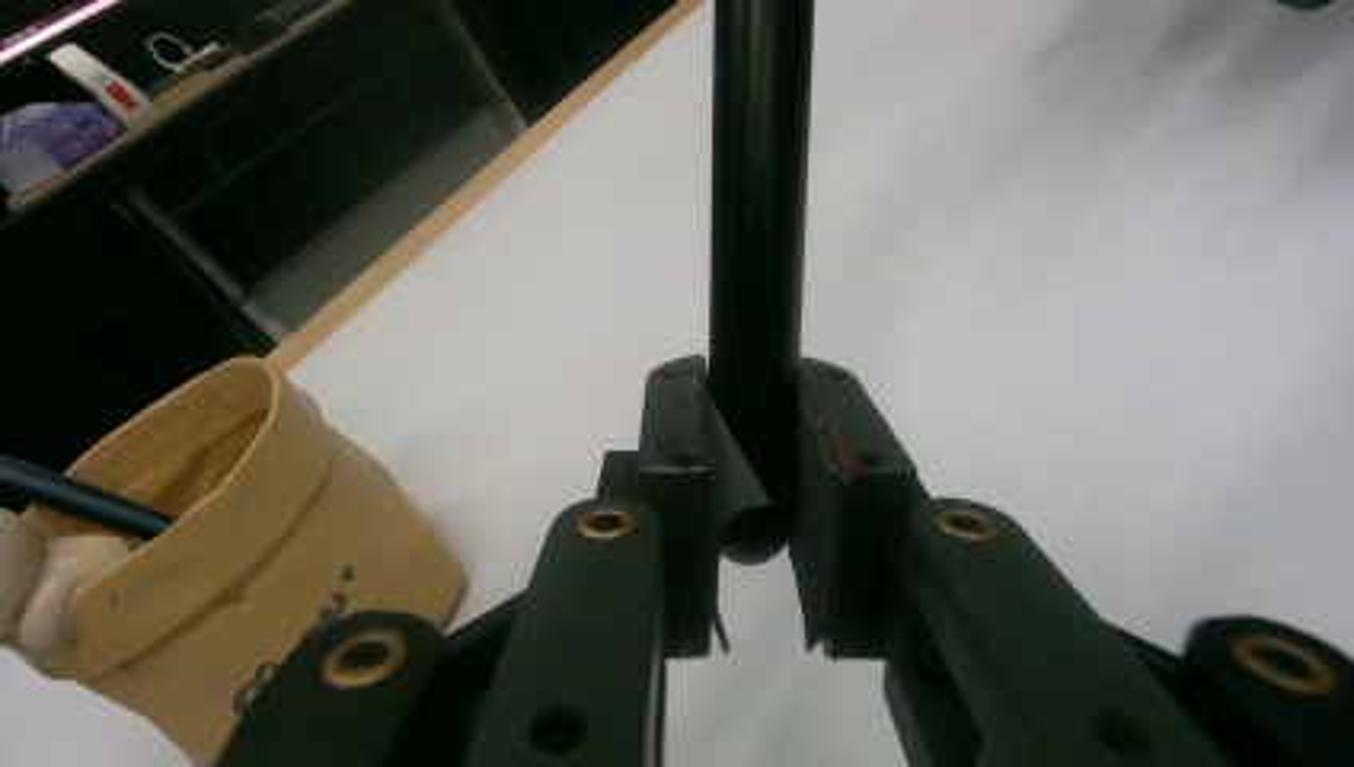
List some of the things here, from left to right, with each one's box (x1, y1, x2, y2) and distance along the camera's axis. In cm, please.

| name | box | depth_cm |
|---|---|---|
| purple bag | [0, 102, 125, 169] | 90.4 |
| tan pot | [22, 358, 463, 764] | 15.2 |

